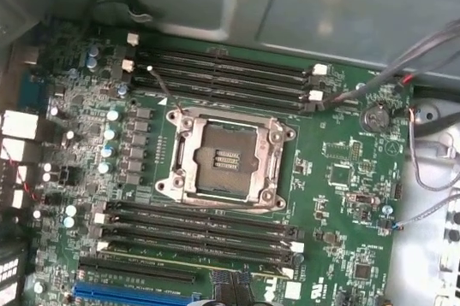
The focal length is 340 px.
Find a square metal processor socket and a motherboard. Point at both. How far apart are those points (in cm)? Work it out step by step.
Square metal processor socket: pixel (227, 152), depth ≈ 26.6 cm
Motherboard: pixel (194, 162), depth ≈ 26.0 cm
Difference in the image plane ≈ 2.7 cm
Depth difference = 26.6 − 26.0 = 0.6 cm
Straight-line distance = √(difference in the image plane² + depth difference²) = √(2.7² + 0.6²) = 2.8 cm
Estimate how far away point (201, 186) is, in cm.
26.3
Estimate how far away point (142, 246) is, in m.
0.264
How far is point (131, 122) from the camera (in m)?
0.266
